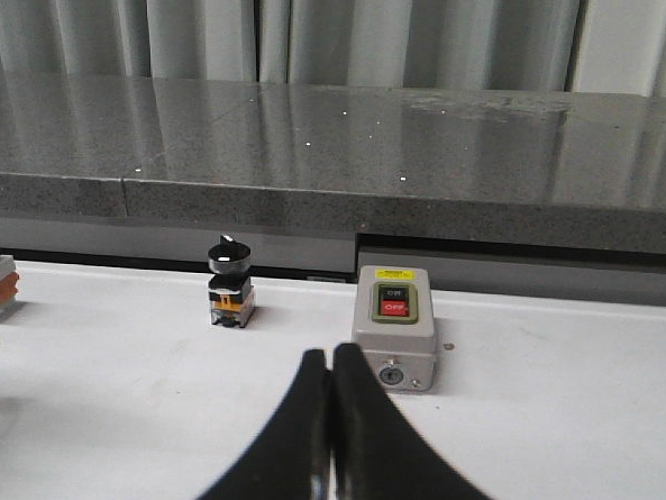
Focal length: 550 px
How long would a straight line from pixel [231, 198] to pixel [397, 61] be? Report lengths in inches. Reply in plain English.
Around 26.3 in.
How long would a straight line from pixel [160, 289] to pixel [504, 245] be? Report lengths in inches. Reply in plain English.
Around 12.8 in.
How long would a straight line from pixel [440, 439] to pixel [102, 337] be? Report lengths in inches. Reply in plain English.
Around 11.0 in.
